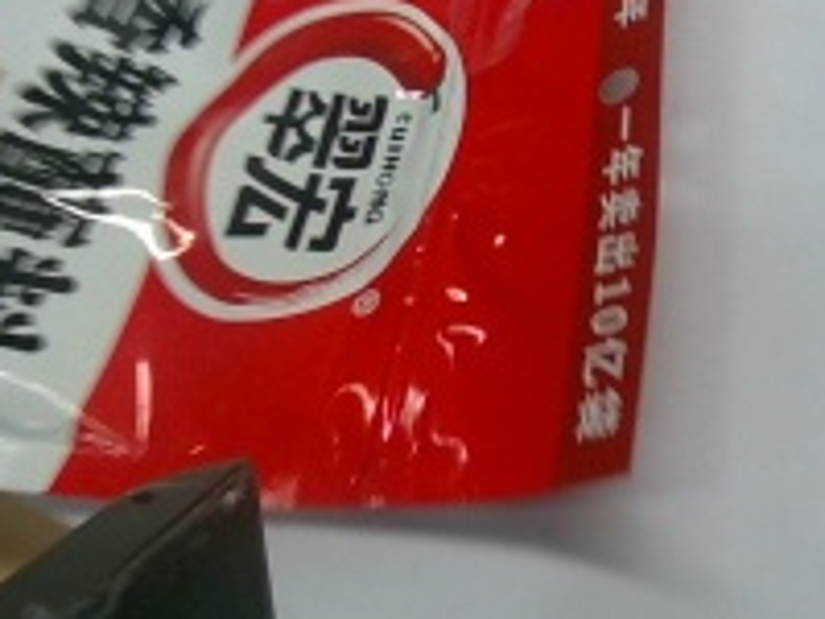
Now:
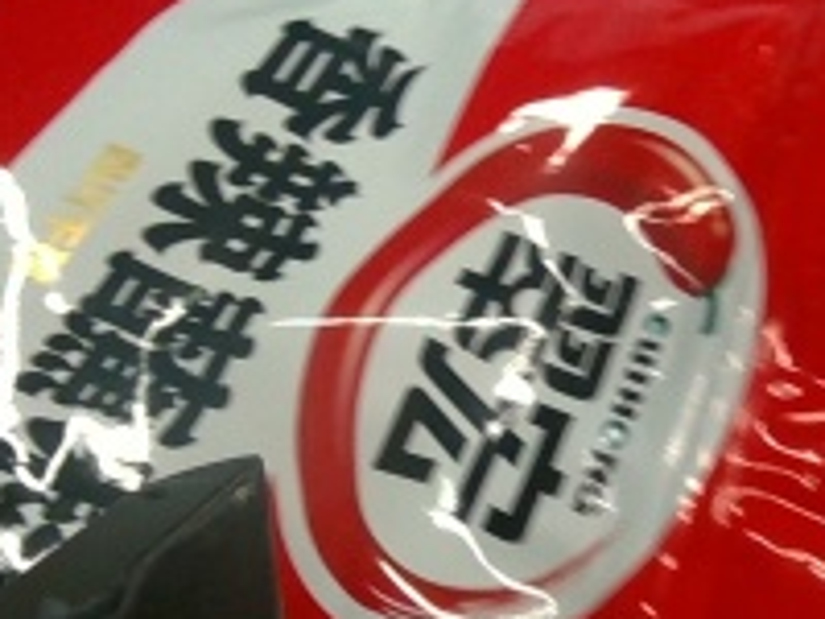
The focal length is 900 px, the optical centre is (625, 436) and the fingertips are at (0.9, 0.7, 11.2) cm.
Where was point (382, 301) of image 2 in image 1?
[210, 141]
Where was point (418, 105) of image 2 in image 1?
[211, 24]
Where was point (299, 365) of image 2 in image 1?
[157, 186]
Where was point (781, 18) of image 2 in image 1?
out of view
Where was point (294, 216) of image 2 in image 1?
[133, 101]
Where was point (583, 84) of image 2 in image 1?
out of view
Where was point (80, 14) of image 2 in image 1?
out of view
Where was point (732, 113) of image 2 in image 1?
out of view
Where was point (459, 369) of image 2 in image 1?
[274, 169]
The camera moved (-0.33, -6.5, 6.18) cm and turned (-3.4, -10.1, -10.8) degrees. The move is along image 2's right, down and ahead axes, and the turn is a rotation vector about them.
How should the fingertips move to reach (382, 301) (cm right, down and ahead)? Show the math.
In image 1: (210, 141)
Lens distortion: small
Corrected for the turn = (210, 141) rotated by (3.4, 10.1, 10.8) degrees = (445, 43)
Disparity in y = 43 - 301 = -258 px
Pixels from centre = 43 - 436 = -393 px
Depth = (focal length * move down - pixels from centre * move ahead) / disparity = (900 * (-6.5) - (-393) * 6.18) / (-258) = (-5850 - (-2428.74)) / (-258) = -3421.26 / (-258) = 13.3 cm
Right of the camera = (x - centre x) * depth / focal length = (382 - 625) * 13.3 / 900 = -3.6 cm
Down from the camera = (y - centre y) * depth / focal length = (301 - 436) * 13.3 / 900 = -2.0 cm
From the fingertips = (right, down, depth) - fingertips = (-3.6, -2.0, 13.3) - (0.9, 0.7, 11.2) = (-4.5, -2.7, 2.1) cm
Between the fingers? no
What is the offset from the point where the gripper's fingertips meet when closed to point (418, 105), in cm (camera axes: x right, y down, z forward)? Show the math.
In image 1: (211, 24)
Lens distortion: small
Corrected for the turn = (211, 24) rotated by (3.4, 10.1, 10.8) degrees = (465, -72)
Disparity in y = -72 - 105 = -177 px
Pixels from centre = -72 - 436 = -508 px
Depth = (focal length * move down - pixels from centre * move ahead) / disparity = (900 * (-6.5) - (-508) * 6.18) / (-177) = (-5850 - (-3139.44)) / (-177) = -2710.56 / (-177) = 15.3 cm
Right of the camera = (x - centre x) * depth / focal length = (418 - 625) * 15.3 / 900 = -3.5 cm
Down from the camera = (y - centre y) * depth / focal length = (105 - 436) * 15.3 / 900 = -5.6 cm
From the fingertips = (right, down, depth) - fingertips = (-3.5, -5.6, 15.3) - (0.9, 0.7, 11.2) = (-4.4, -6.3, 4.1) cm
Between the fingers? no
